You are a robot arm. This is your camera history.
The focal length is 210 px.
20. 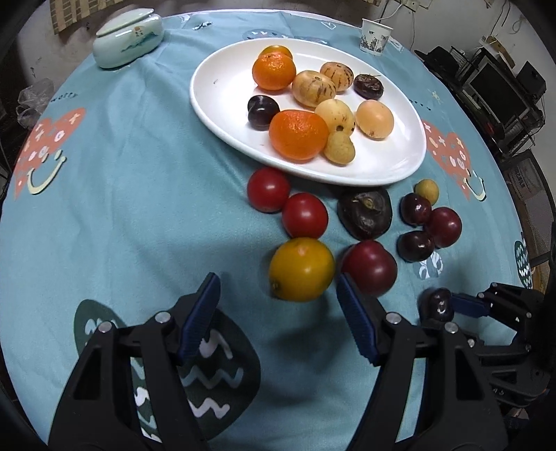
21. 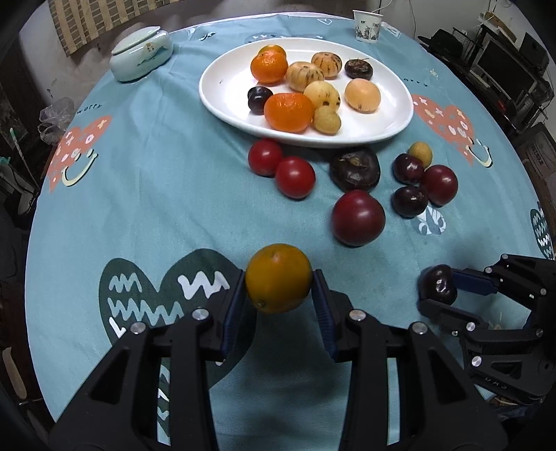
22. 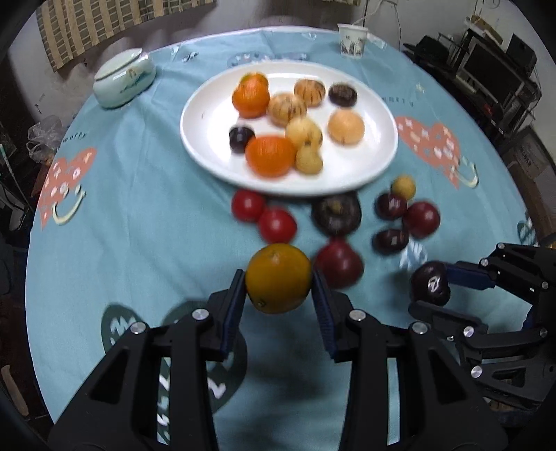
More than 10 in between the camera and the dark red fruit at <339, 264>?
nope

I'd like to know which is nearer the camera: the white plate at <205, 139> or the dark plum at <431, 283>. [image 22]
dark plum

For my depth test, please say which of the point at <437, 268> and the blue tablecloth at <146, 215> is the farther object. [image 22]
blue tablecloth at <146, 215>

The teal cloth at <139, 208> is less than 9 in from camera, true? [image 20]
yep

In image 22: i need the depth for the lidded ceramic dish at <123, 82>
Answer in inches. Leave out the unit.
9.3

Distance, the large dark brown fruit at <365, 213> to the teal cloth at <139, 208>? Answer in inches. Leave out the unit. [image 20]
6.6

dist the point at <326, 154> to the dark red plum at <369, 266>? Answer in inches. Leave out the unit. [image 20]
3.7

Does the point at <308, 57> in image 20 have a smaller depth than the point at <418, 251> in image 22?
nope

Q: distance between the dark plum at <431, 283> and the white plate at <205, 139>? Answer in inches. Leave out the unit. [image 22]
10.0

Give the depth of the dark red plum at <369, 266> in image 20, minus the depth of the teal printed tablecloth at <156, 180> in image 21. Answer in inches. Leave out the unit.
-2.2

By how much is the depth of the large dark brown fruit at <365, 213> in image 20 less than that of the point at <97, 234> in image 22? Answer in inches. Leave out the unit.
0.9

